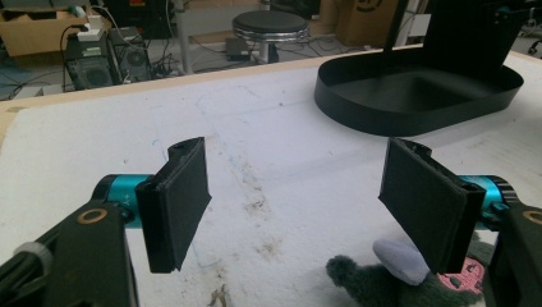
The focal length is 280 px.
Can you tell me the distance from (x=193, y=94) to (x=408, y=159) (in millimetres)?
302

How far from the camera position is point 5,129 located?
27.3cm

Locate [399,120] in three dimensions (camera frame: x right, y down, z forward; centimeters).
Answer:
(13.0, -3.3, 28.1)

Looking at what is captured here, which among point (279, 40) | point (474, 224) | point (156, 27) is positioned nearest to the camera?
point (474, 224)

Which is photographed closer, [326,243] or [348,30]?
[326,243]

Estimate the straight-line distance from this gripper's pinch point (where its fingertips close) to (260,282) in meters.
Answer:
0.088

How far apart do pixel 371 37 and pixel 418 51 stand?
2.363 m

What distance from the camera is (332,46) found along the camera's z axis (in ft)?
8.246

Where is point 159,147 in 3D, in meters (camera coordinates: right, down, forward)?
(-0.106, -0.006, 0.261)

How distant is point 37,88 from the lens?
4.745 ft

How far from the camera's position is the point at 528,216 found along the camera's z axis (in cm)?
6.7

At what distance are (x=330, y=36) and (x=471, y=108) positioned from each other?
2.687 metres

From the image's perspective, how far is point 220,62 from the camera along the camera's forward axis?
82.08 inches

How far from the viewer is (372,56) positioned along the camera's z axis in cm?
40.3

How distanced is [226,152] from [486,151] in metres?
0.262

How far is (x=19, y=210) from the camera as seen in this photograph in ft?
0.651

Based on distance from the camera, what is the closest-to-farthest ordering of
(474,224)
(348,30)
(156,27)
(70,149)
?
(474,224), (70,149), (156,27), (348,30)

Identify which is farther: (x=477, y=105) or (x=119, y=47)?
(x=119, y=47)

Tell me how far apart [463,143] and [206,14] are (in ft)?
5.904

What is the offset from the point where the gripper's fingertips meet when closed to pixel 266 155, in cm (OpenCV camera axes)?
(-1.4, -0.6, 14.6)

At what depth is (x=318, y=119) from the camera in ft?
1.024

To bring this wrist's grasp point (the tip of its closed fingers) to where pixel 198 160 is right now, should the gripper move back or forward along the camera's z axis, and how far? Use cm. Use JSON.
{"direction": "back", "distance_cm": 1.8}

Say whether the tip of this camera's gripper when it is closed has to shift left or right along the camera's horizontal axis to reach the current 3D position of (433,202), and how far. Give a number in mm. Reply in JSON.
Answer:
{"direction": "right", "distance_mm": 38}

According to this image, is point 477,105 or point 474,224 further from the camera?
point 477,105

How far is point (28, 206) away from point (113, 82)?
1.250m

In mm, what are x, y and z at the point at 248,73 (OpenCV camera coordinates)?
(-33, -117, 405)

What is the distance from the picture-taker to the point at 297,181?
0.767 feet
